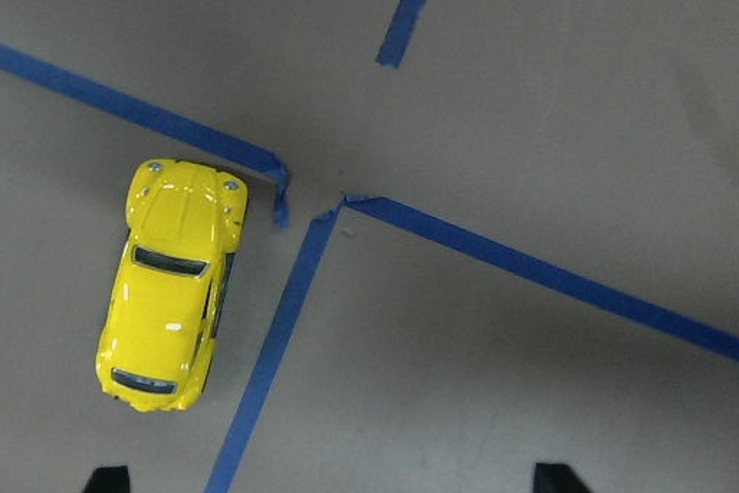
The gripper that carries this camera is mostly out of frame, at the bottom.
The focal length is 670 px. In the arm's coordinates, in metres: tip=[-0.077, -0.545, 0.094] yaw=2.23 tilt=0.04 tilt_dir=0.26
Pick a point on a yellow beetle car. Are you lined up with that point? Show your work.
Yellow beetle car: at (184, 207)
Going straight down, the gripper lands at: (318, 346)
Gap right in the image ≈ -0.047 m
Gap up in the image ≈ 0.057 m
Image right, in the arm's axes = (cos(yaw), sin(yaw)) = (cos(2.23), sin(2.23)) = (-0.612, 0.790)
Image up, in the arm's axes = (-sin(yaw), cos(yaw)) = (-0.790, -0.612)
Move = gap right * image right + gap up * image up = -0.047 * (-0.612, 0.790) + 0.057 * (-0.790, -0.612) = (-0.016, -0.072) m
New position = tip + move = (-0.077, -0.545) + (-0.016, -0.072) = (-0.093, -0.617) m
Length of the move = sqrt((-0.016)^2 + (-0.072)^2) = 0.074 m
Lined up (within 0.02 m)? 0.074 >= 0.02, so no
